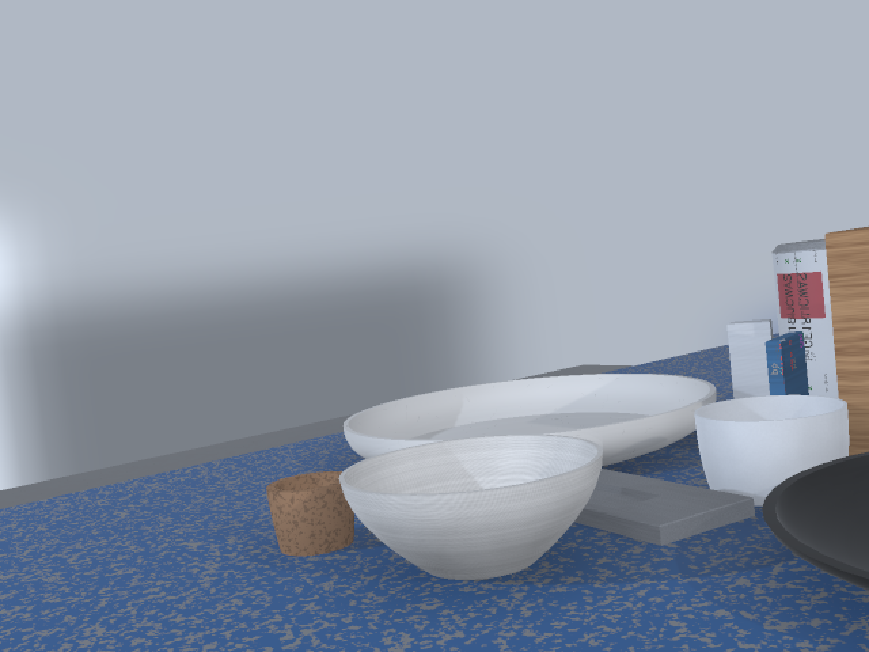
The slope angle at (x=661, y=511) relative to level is 0 deg.
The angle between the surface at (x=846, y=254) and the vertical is 0 deg.
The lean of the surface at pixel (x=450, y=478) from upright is 32 deg.
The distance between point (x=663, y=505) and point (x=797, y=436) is 6.6 centimeters.
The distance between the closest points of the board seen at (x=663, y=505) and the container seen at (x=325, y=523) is 8.1 centimeters.
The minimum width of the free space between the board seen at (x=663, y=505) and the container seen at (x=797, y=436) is 0.7 centimeters.
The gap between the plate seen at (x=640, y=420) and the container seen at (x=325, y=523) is 7.2 centimeters.
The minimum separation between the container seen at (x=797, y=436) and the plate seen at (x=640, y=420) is 4.3 centimeters.
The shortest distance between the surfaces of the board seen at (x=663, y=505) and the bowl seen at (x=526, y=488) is 2.0 centimeters.
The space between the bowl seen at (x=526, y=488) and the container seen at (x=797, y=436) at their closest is 6.7 centimeters.
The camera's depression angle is 4 deg.
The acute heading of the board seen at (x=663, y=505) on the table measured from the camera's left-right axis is 60 deg.
